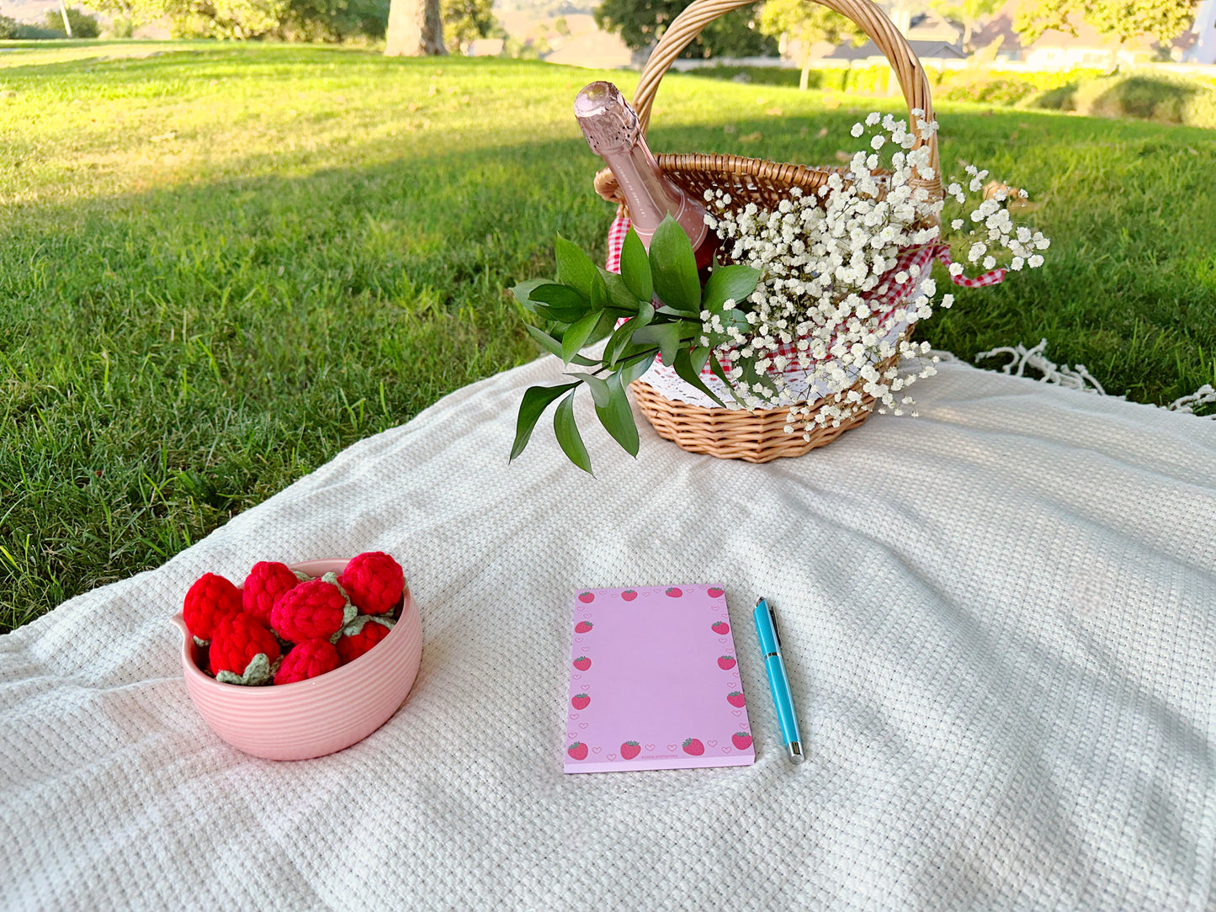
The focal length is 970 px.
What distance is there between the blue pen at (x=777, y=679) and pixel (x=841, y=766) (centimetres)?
7.6 cm.
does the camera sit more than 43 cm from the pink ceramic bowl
Yes.
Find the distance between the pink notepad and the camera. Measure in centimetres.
68.2 cm.
